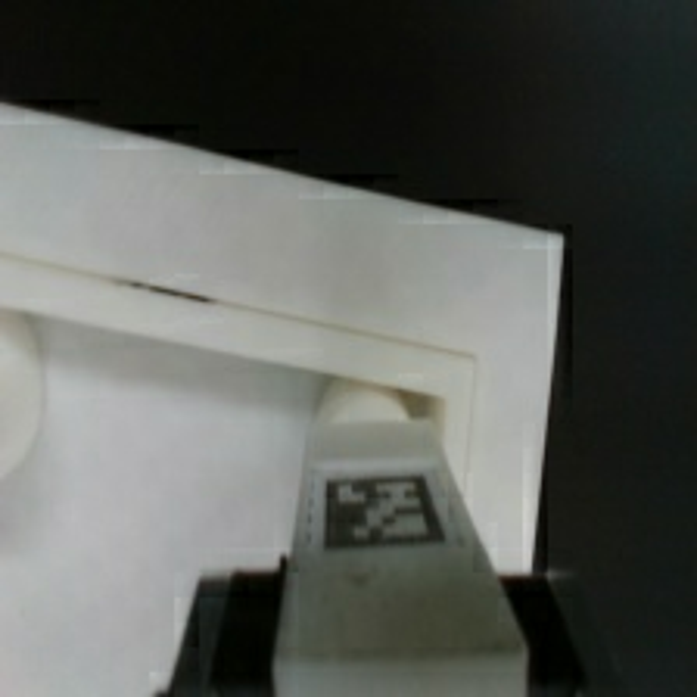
Q1. Estimate how far point <51, 502> lies from point <409, 409> in the physical scene. Answer in cm. Digits only.
A1. 11.1

Q2. What's the camera depth reading for point <409, 409>? Answer in cm. Digits only.
A2. 13.5

Q3. is point <371, 182> behind point <493, 225> depth-wise
A3. Yes.

Q4. Which is at less depth: point <458, 306> or point <51, 502>?
A4. point <458, 306>

Q5. Based on this photo, what's the distance between point <458, 306> and point <524, 486>? Answer in cm. Digits only.
A5. 3.3

Q6. Say whether point <524, 486> is located less than 20 cm from the camera that shot this.
A6. Yes.

